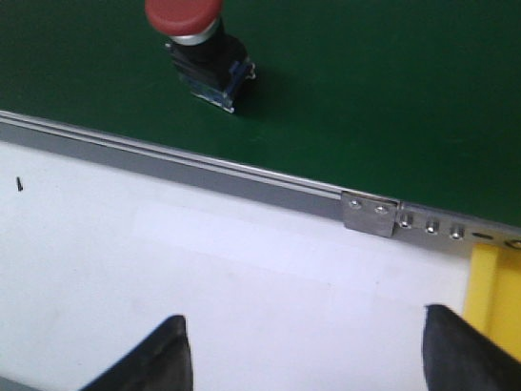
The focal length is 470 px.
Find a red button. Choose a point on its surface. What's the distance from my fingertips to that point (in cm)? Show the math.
Where the fingertips would meet: pixel (313, 346), depth ~ 11.7 cm
Red button: pixel (176, 18), depth ~ 22.0 cm
Forward = object depth - fingertip depth = 22.0 - 11.7 = 10.3 cm
Right of the fingertips ~ -6.1 cm
Down from the fingertips ~ -12.4 cm
Total distance = sqrt(forward**2 + right**2 + down**2) = sqrt(10.3**2 + (-6.1)**2 + (-12.4)**2) = 17.2 cm
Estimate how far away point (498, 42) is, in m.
0.28
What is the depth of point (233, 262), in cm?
33.6
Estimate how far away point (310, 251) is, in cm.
33.2
